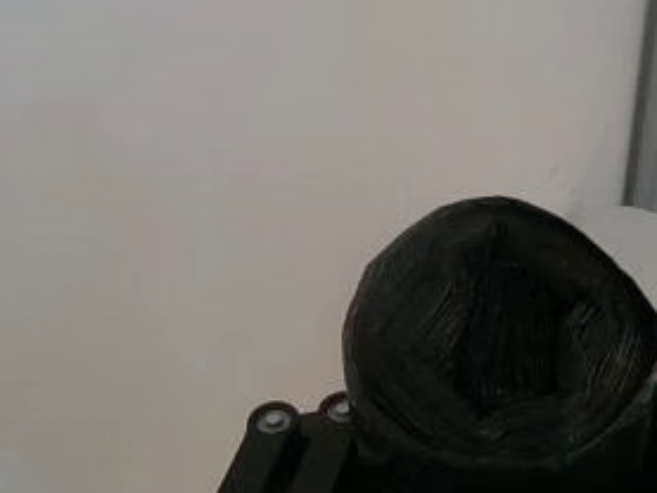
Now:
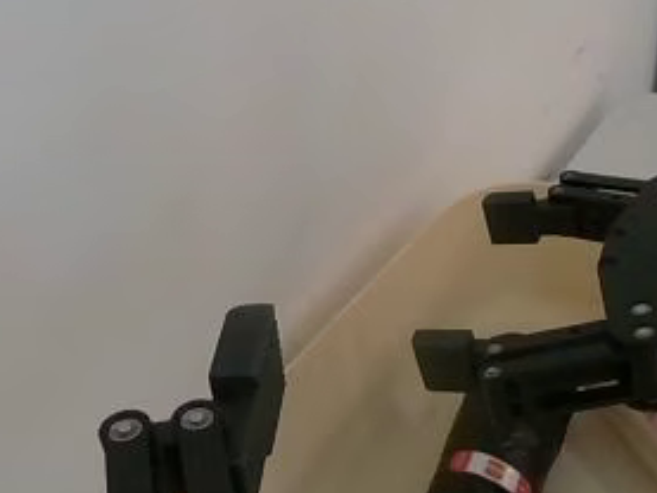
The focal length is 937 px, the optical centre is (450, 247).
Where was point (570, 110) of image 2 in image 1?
hidden
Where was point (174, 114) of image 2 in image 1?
[165, 280]
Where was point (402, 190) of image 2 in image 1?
hidden
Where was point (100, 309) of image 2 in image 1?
[86, 476]
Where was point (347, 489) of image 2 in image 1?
out of view
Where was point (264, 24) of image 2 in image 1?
[254, 185]
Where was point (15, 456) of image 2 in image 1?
out of view
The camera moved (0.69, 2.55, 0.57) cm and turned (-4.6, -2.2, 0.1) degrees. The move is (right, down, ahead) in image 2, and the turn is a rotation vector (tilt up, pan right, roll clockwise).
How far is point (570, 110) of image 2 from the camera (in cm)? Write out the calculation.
Match in image 1: hidden, so can't triangulate
Estimated depth ~ 57.3 cm
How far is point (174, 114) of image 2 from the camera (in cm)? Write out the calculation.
Match in image 1: (165, 280)
Lens distortion: small
With the camera's turn undone = (165, 280) rotated by (4.6, 2.2, -0.1) degrees = (204, 205)
Parallax in y = 205 - 114 = 91 px
Pixels from centre = 205 - 247 = -42 px
Depth = (focal length * move down - pixels from centre * move ahead) / parallax = (937 * 2.55 - (-42) * 0.57) / 91 = (2389.35 - (-23.94)) / 91 = 2413.29 / 91 = 26.5 cm
